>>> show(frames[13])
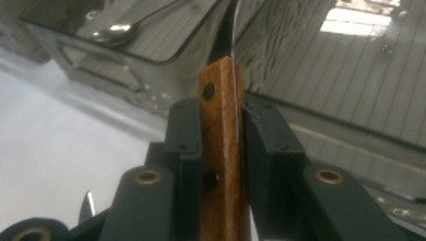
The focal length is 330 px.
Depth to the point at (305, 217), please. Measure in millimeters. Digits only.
69
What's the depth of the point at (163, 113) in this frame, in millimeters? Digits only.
257
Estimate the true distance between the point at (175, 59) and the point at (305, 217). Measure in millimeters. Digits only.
144
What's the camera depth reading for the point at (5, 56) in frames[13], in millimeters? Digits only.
345
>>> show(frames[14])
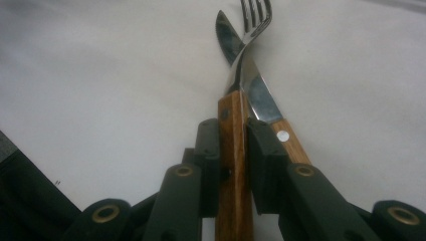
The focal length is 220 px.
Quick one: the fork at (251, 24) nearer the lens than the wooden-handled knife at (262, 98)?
No.
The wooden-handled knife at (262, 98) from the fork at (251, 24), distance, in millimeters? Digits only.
74
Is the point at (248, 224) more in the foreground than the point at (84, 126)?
Yes.
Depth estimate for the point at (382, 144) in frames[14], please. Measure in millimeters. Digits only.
109
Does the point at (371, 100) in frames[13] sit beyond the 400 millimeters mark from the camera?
No.
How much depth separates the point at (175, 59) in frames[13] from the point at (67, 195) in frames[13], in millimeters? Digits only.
47
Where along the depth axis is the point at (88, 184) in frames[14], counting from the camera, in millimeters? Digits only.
121
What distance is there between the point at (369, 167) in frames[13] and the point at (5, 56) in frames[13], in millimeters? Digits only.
367
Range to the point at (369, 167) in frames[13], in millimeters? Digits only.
171
